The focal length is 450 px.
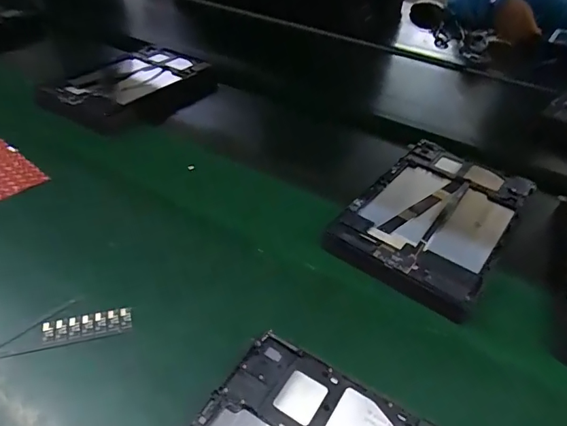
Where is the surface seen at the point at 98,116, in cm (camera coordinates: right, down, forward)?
(-26.1, -13.6, 63.1)

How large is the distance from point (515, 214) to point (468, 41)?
0.588 meters

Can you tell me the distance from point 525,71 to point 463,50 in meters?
0.245

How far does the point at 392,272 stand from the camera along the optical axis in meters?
0.415

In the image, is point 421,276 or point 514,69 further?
point 514,69

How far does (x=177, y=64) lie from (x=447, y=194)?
0.507 meters

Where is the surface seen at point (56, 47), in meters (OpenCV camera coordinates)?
(-0.476, -0.345, 0.933)

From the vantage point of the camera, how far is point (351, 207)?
0.477m

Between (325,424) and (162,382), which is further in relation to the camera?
(162,382)

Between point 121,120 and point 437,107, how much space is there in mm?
674

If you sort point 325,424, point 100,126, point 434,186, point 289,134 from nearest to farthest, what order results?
point 325,424, point 434,186, point 100,126, point 289,134

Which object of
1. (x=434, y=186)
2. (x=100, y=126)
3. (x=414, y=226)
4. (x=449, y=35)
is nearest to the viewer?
(x=414, y=226)

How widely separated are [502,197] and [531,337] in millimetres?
180

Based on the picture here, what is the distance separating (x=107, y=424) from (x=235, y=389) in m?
0.520

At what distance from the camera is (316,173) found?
94.5 centimetres

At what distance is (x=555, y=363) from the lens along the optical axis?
37.4 cm

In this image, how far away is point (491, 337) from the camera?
388 mm

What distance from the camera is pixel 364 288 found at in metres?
0.421

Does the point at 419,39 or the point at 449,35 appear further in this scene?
the point at 419,39

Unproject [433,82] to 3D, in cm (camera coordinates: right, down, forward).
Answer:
(31.7, -27.5, 94.3)

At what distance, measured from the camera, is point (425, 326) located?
38.9cm

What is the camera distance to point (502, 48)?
3.487ft

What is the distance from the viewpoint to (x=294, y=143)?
1.216 m
